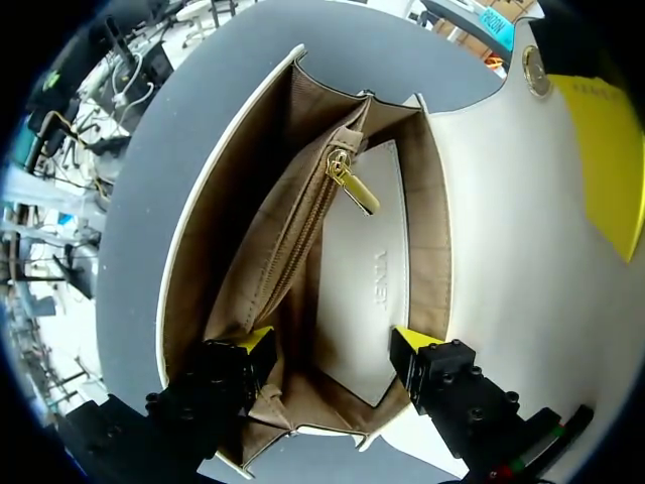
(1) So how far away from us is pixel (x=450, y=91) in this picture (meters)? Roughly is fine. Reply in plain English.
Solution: Approximately 0.23m.
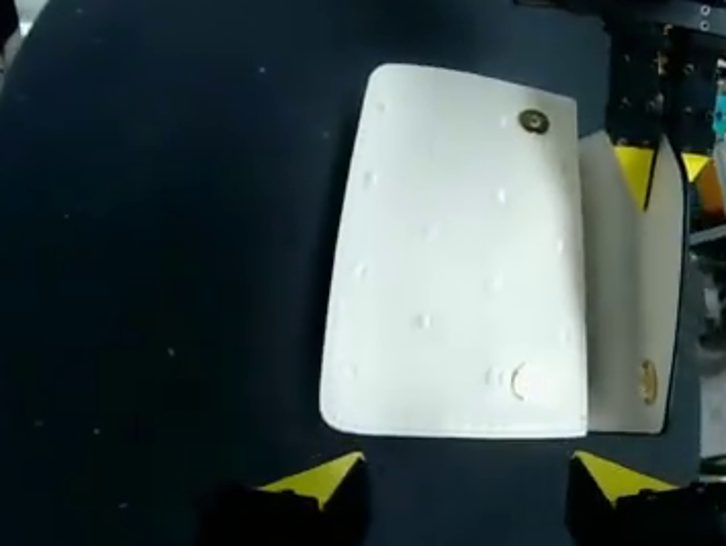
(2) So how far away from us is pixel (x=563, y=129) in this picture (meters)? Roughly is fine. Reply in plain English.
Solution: Approximately 0.22m.
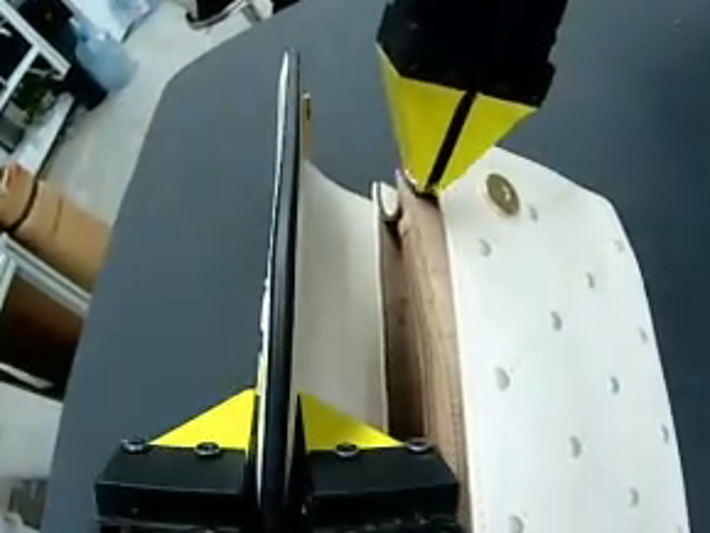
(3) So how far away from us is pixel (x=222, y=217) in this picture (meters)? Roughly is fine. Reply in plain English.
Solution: Approximately 0.46m.
